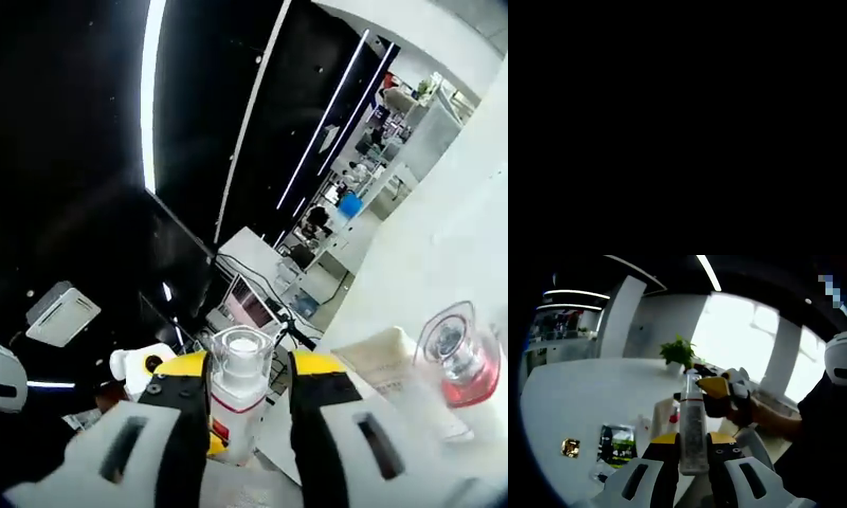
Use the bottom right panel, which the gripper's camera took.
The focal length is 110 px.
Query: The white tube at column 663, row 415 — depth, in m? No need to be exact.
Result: 0.20 meters
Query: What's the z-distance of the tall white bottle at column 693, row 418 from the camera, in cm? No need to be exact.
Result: 10 centimeters
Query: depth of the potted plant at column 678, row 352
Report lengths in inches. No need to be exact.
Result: 38 inches
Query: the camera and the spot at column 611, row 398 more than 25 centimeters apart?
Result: yes
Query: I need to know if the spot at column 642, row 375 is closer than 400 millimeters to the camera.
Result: no
